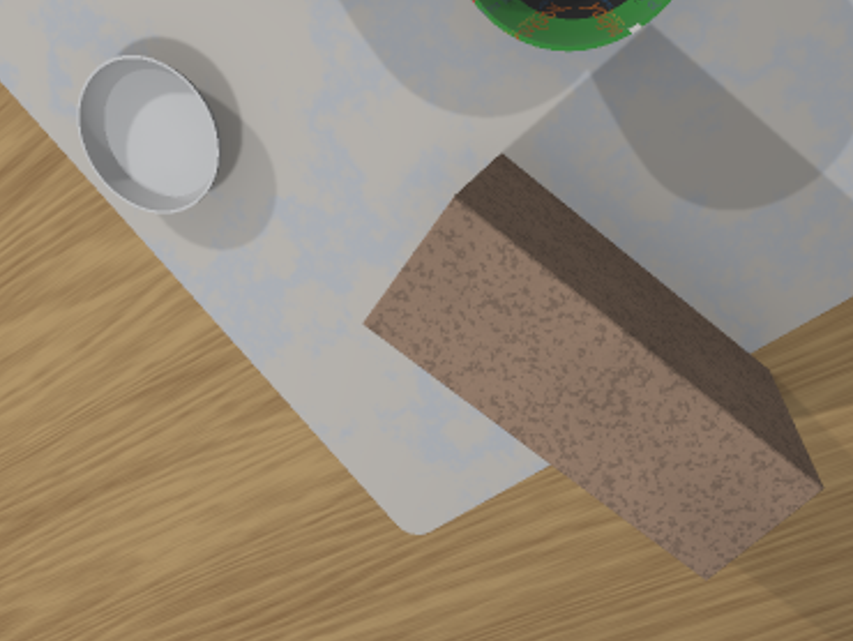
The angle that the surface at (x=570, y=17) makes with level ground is 60 degrees.
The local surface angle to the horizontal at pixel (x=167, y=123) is 0 degrees.
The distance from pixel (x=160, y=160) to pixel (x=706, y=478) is 12 in.
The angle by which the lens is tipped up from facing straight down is 25 degrees.
